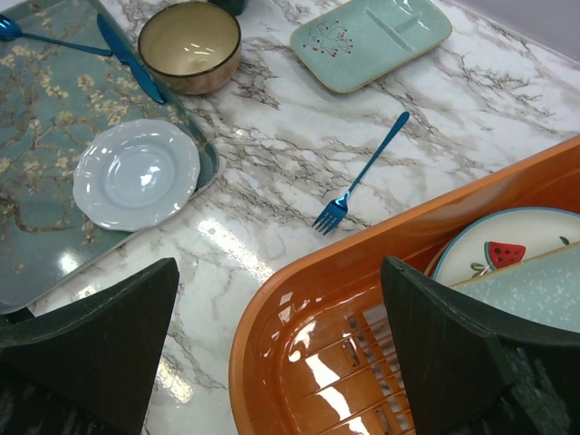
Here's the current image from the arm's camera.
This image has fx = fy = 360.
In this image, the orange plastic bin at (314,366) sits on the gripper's right.
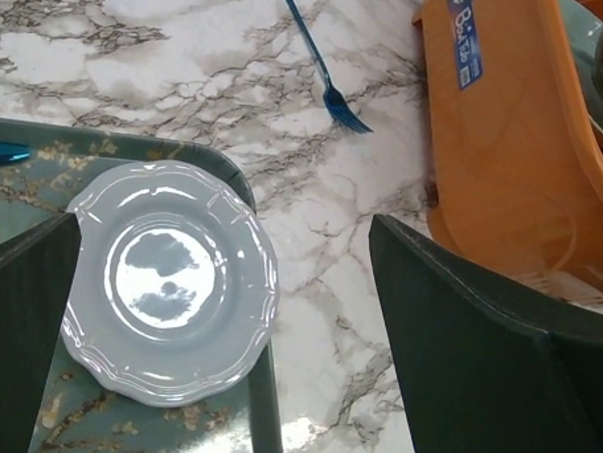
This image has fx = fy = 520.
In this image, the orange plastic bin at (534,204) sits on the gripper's right.
